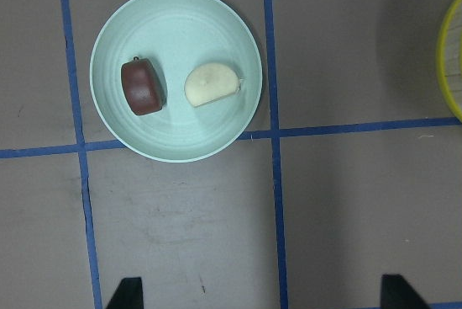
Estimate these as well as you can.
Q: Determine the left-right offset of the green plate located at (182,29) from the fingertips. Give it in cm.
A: left by 6.8 cm
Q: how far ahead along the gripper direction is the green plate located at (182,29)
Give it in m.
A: ~0.324 m
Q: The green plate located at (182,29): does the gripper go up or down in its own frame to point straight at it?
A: up
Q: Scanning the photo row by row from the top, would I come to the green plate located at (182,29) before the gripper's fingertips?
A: yes
